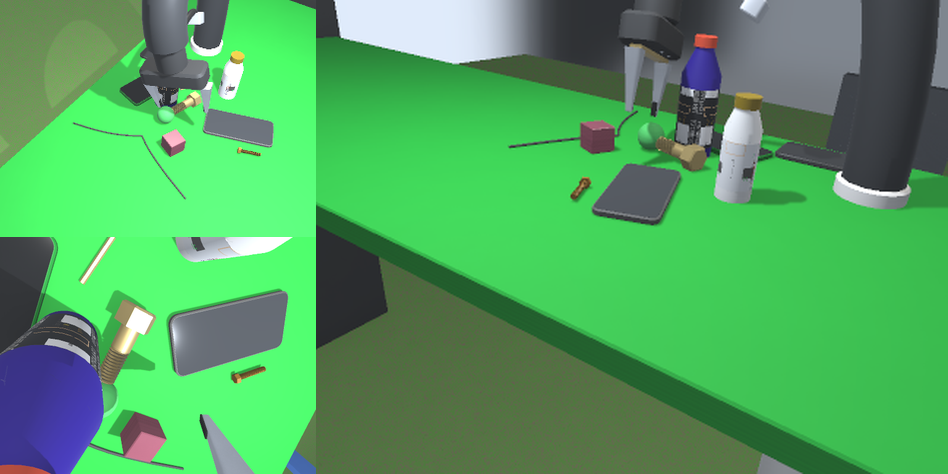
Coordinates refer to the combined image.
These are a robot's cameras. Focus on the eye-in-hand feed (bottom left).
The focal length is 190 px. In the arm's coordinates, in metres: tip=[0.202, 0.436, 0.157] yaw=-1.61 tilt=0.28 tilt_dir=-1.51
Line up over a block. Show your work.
Block: at (142, 437)
Going straight down, the gripper lands at: (132, 385)
Error right in the image ≈ 0.001 m
Error up in the image ≈ -0.046 m
Image right, in the arm's axes = (cos(yaw), sin(yaw)) = (cos(-1.61), sin(-1.61)) = (-0.039, -0.999)
Image up, in the arm's axes = (-sin(yaw), cos(yaw)) = (0.999, -0.039)
Move = error right × image right + error up × image up = 0.001 × (-0.039, -0.999) + (-0.046) × (0.999, -0.039) = (-0.046, 0.001) m
New position = tip + move = (0.202, 0.436) + (-0.046, 0.001) = (0.156, 0.437) m
Distance to move = √((-0.046)² + 0.001²) = 0.046 m
Lined up to begin with (within 0.02 m)? 0.046 ≥ 0.02, so no
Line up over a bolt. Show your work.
Bolt: at (125, 338)
Going straight down, the gripper lands at: (132, 385)
Error right in the image ≈ -0.007 m
Error up in the image ≈ 0.065 m
Image right, in the arm's axes = (cos(yaw), sin(yaw)) = (cos(-1.61), sin(-1.61)) = (-0.039, -0.999)
Image up, in the arm's axes = (-sin(yaw), cos(yaw)) = (0.999, -0.039)
Move = error right × image right + error up × image up = -0.007 × (-0.039, -0.999) + 0.065 × (0.999, -0.039) = (0.065, 0.004) m
New position = tip + move = (0.202, 0.436) + (0.065, 0.004) = (0.267, 0.440) m
Distance to move = √(0.065² + 0.004²) = 0.065 m
Lined up to begin with (within 0.02 m)? 0.065 ≥ 0.02, so no
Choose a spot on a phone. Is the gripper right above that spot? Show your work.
Phone: at (226, 332)
Going straight down, the gripper lands at: (132, 385)
Error right in the image ≈ 0.115 m
Error up in the image ≈ 0.054 m
Image right, in the arm's axes = (cos(yaw), sin(yaw)) = (cos(-1.61), sin(-1.61)) = (-0.039, -0.999)
Image up, in the arm's axes = (-sin(yaw), cos(yaw)) = (0.999, -0.039)
Move = error right × image right + error up × image up = 0.115 × (-0.039, -0.999) + 0.054 × (0.999, -0.039) = (0.049, -0.117) m
New position = tip + move = (0.202, 0.436) + (0.049, -0.117) = (0.251, 0.319) m
Distance to move = √(0.049² + (-0.117)²) = 0.127 m
Lined up (within 0.02 m)? 0.127 ≥ 0.02, so no
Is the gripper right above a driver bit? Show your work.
Driver bit: at (97, 260)
Going straight down, the gripper lands at: (132, 385)
Error right in the image ≈ -0.022 m
Error up in the image ≈ 0.129 m
Image right, in the arm's axes = (cos(yaw), sin(yaw)) = (cos(-1.61), sin(-1.61)) = (-0.039, -0.999)
Image up, in the arm's axes = (-sin(yaw), cos(yaw)) = (0.999, -0.039)
Move = error right × image right + error up × image up = -0.022 × (-0.039, -0.999) + 0.129 × (0.999, -0.039) = (0.130, 0.017) m
New position = tip + move = (0.202, 0.436) + (0.130, 0.017) = (0.332, 0.453) m
Distance to move = √(0.130² + 0.017²) = 0.131 m
Lined up (within 0.02 m)? 0.131 ≥ 0.02, so no
